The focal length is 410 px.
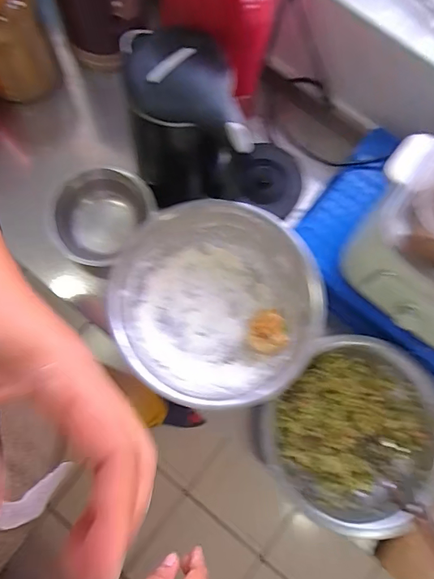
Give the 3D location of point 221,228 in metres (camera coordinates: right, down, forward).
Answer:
(0.005, -0.095, 0.659)

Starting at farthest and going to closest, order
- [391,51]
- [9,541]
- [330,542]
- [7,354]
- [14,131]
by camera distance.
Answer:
1. [330,542]
2. [14,131]
3. [391,51]
4. [9,541]
5. [7,354]

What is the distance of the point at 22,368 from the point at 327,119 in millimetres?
769

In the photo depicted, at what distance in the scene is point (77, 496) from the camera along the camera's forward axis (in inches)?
51.69

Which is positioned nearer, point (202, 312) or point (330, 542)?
point (202, 312)

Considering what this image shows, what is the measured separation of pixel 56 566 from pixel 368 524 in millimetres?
1195

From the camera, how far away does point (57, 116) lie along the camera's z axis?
2.711ft

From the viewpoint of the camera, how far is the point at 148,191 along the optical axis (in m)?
0.669

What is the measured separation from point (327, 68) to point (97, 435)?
0.725 meters

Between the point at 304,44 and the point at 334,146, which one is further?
the point at 334,146

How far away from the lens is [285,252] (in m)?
0.631

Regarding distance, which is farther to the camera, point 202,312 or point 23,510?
point 202,312

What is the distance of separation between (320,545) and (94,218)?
1252mm

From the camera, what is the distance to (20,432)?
46.7 centimetres

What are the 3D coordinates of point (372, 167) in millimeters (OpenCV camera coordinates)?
(239, -188, 657)

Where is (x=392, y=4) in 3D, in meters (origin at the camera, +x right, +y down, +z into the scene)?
(0.271, -0.443, 0.667)

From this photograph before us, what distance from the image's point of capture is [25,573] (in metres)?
1.279

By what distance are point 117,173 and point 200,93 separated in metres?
0.235

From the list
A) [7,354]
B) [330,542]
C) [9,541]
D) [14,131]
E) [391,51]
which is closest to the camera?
[7,354]

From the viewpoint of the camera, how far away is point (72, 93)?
80.9cm

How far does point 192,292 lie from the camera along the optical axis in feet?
2.250

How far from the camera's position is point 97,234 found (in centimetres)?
69.9

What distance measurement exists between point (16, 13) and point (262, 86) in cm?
42.4
